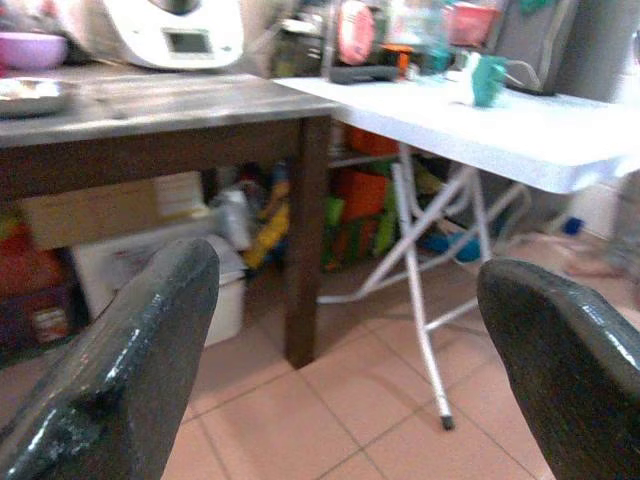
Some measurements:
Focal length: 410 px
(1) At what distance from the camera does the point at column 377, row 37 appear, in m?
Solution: 1.166 meters
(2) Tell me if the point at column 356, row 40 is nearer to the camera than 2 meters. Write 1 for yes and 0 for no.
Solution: 1
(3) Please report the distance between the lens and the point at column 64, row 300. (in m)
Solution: 1.084 meters
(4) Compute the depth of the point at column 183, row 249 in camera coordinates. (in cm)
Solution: 8.7 centimeters
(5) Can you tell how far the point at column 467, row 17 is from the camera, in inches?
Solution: 49.9 inches
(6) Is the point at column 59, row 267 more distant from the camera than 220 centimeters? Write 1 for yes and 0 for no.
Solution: 0
